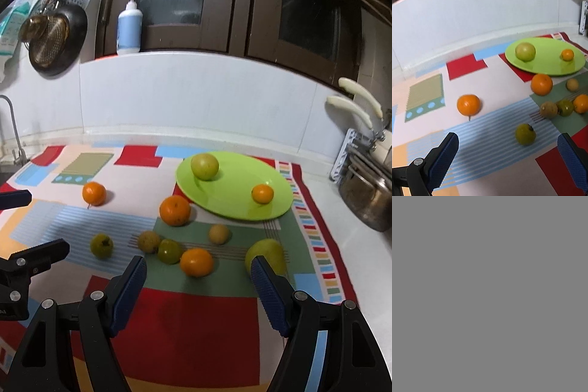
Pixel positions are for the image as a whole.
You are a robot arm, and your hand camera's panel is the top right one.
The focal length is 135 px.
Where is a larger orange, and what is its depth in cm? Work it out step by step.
Pixel: (542, 84)
Edge pixels: (530, 84), (552, 86)
Apparent span = √((552 − 530)² + (86 − 84)²) = 22 px
Real span ≈ 4.1 cm
Distance from the camera = focal length × real span ÷ apparent span = 135 × 4.1 ÷ 22 = 25.2 cm
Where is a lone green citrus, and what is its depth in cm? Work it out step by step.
Pixel: (525, 133)
Edge pixels: (519, 124), (530, 144)
Apparent span = √((530 − 519)² + (144 − 124)²) = 23 px
Real span ≈ 3.1 cm
Distance from the camera = focal length × real span ÷ apparent span = 135 × 3.1 ÷ 23 = 18.2 cm
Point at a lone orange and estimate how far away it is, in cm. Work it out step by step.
Pixel: (469, 104)
Edge pixels: (456, 105), (482, 105)
Apparent span = 482 − 456 = 26 px
Real span ≈ 4.3 cm
Distance from the camera = focal length × real span ÷ apparent span = 135 × 4.3 ÷ 26 = 22.3 cm
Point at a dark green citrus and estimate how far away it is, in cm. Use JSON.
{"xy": [565, 107], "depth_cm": 20.0}
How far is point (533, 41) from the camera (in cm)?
40.7
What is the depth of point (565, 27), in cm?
46.9
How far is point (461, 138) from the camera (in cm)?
19.7
